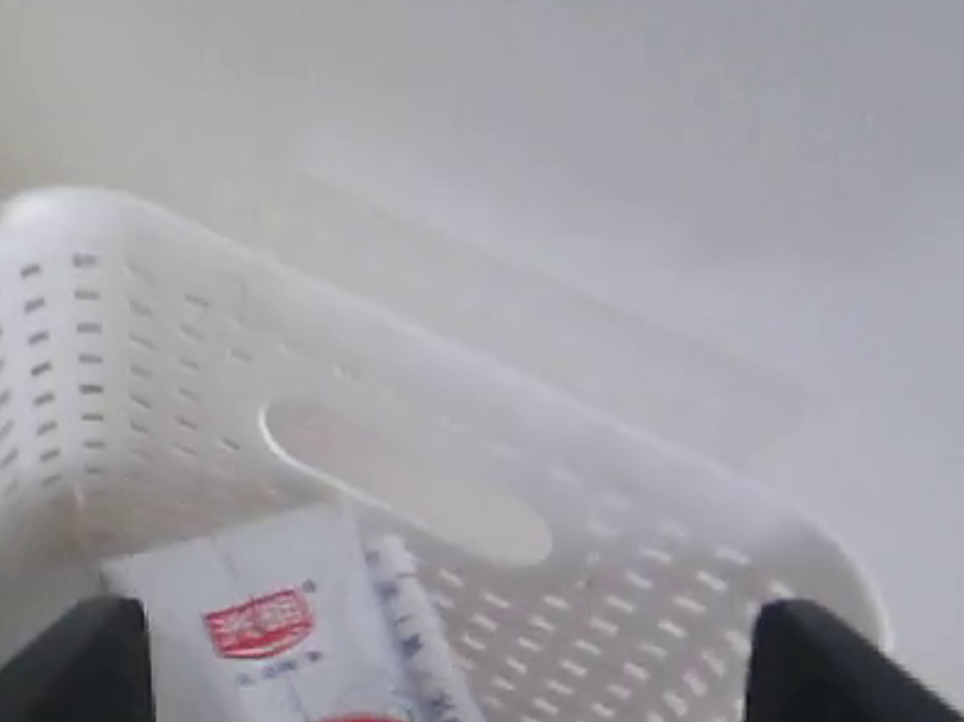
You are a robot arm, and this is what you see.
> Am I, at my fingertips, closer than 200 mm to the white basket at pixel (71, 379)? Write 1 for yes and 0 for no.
1
